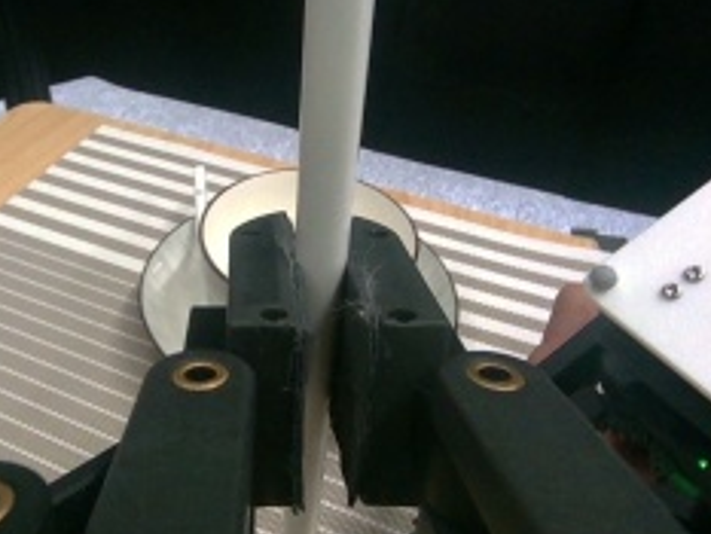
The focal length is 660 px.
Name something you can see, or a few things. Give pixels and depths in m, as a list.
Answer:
- chopstick [334,114]: 0.079 m

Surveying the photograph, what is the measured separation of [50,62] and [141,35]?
0.224m

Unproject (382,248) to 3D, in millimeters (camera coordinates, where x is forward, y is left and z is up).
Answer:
(100, -4, 3)

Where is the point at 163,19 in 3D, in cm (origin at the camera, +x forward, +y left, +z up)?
(135.9, 41.2, 53.1)

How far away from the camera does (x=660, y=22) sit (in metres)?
1.121

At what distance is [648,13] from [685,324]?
1097 mm

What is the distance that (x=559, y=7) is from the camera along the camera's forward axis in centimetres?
114.7

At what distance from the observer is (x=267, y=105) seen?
1.413 metres

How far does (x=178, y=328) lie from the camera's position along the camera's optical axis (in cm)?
35.7

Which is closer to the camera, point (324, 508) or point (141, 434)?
point (141, 434)

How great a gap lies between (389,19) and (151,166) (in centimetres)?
85.3

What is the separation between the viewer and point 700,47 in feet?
3.705

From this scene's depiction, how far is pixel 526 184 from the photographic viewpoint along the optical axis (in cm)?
136.4

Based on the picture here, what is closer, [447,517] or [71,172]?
[447,517]

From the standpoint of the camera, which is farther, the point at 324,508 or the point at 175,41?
the point at 175,41

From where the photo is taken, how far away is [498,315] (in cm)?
42.8

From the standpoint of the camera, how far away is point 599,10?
3.721 feet

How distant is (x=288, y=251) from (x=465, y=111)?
1.263m
